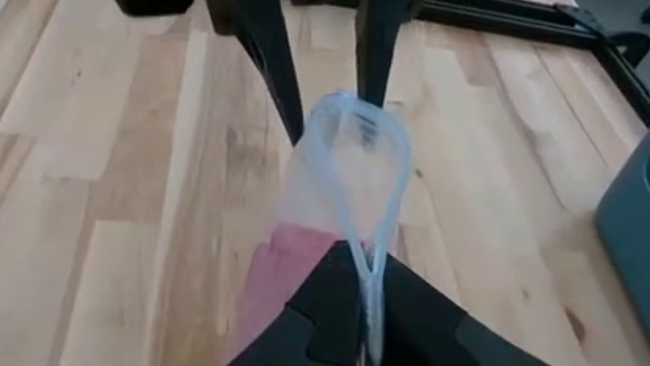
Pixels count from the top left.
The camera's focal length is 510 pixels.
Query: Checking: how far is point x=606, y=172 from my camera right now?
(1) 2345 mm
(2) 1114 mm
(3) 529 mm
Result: 3
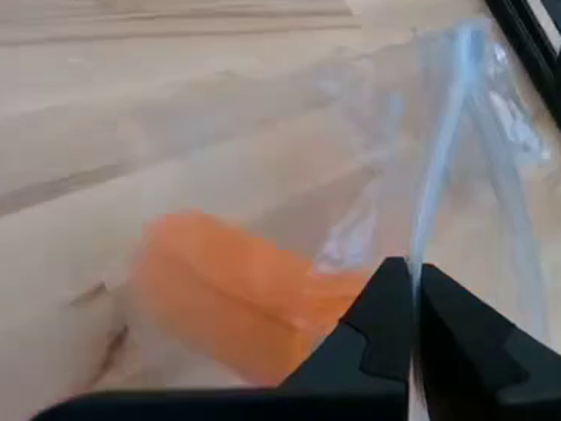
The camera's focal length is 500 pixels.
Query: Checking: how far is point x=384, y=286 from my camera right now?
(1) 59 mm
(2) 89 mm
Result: 2
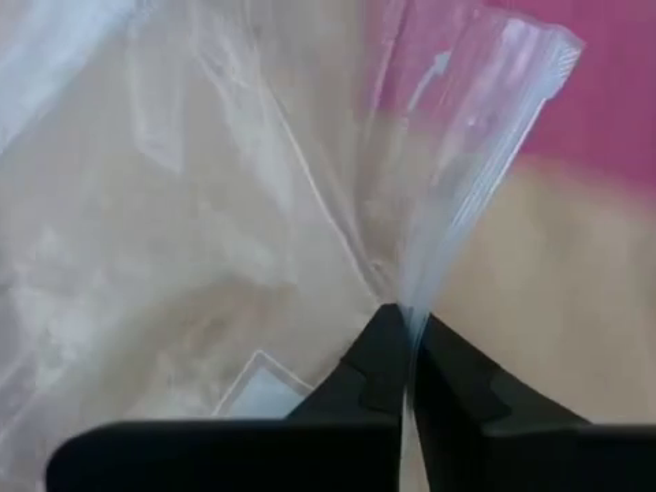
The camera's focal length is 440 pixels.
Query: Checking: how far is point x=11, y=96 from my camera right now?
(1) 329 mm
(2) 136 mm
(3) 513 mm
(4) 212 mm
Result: 2
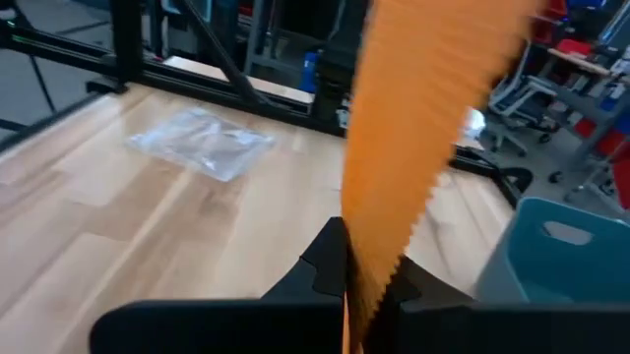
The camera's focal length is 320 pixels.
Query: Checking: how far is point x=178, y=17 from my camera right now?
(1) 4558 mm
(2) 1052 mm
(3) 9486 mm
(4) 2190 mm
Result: 4
